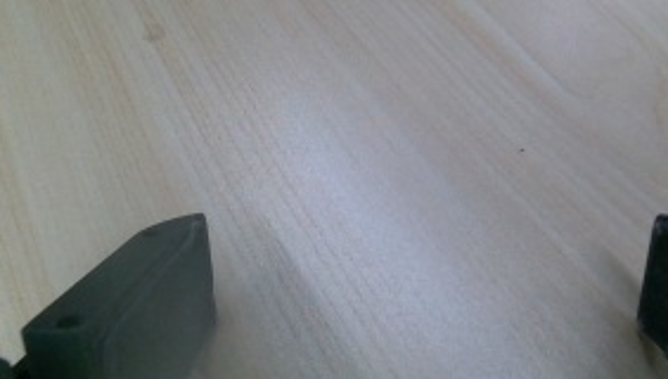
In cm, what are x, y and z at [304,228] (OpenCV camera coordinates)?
(-0.6, 0.8, 11.1)

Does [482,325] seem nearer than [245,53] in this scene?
Yes

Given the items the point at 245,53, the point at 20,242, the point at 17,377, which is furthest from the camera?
the point at 245,53

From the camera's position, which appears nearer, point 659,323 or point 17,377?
point 17,377

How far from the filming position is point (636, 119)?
0.118 m

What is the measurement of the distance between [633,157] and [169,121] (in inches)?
4.34

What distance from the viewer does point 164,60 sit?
0.141m

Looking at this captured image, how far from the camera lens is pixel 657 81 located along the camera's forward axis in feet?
0.405

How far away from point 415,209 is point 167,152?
0.196ft

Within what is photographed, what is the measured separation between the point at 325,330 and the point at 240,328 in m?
0.017

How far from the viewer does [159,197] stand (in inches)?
4.67

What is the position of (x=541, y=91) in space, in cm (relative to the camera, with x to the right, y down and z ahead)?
(5.2, -2.5, 12.5)

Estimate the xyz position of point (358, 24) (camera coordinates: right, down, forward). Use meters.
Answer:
(0.007, -0.045, 0.142)

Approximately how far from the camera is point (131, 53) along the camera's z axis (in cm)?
14.3

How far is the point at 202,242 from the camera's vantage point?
0.290ft

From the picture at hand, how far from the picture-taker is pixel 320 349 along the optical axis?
98 mm

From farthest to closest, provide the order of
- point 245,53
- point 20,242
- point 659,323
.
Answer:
point 245,53 > point 20,242 > point 659,323

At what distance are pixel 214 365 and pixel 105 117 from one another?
0.070 metres

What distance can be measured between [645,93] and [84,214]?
0.135 meters

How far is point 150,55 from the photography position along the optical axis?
142 mm

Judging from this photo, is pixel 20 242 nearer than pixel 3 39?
Yes

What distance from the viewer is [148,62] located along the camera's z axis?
14.1 cm

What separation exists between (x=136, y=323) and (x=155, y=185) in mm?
59
